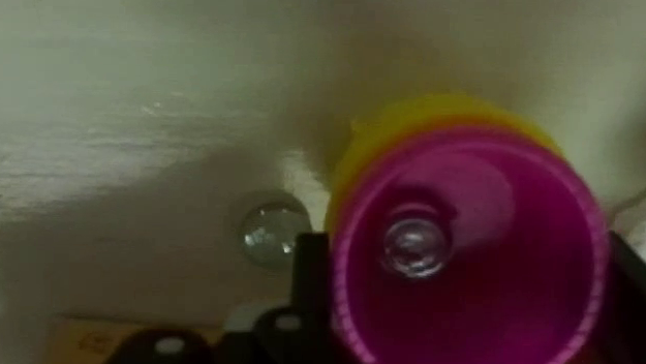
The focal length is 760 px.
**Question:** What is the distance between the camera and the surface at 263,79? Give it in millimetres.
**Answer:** 185

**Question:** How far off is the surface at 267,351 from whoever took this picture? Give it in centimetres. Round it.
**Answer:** 12

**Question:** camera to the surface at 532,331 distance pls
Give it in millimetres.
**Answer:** 159

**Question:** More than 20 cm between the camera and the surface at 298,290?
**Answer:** Nope.

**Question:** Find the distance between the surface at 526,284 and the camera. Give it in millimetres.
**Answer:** 165

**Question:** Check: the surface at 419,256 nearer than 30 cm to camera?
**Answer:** Yep.

